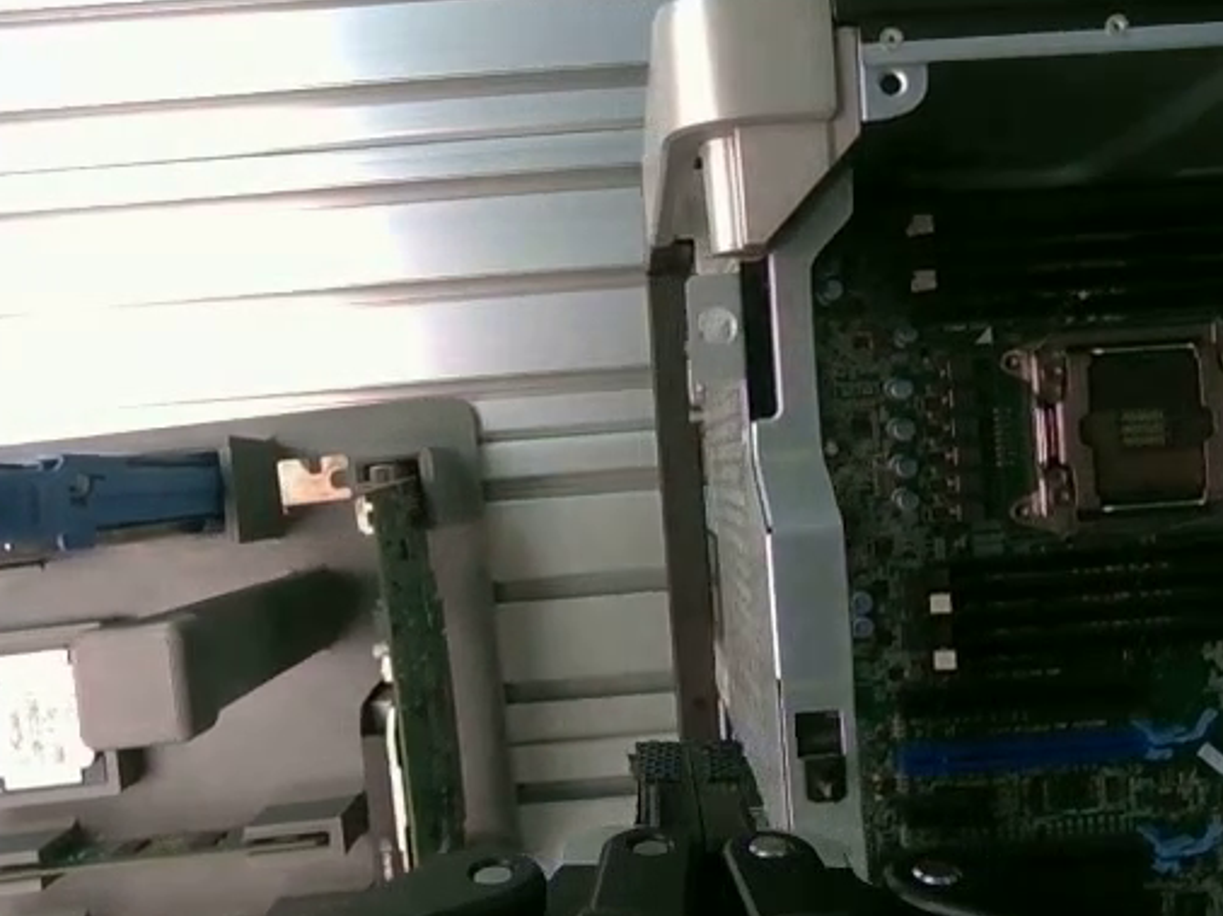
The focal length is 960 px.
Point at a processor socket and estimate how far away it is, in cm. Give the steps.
Pixel: (1142, 412)
Edge pixels: (1128, 333), (1145, 515)
Apparent size = sqrt((1145 - 1128)^2 + (515 - 333)^2) = 183 px
True size ≈ 6.9 cm
Depth = focal length * true size / apparent size = 960 * 6.9 / 183 = 36.2 cm
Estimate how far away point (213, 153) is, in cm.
37.1
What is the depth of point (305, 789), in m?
0.36
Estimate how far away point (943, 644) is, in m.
0.34
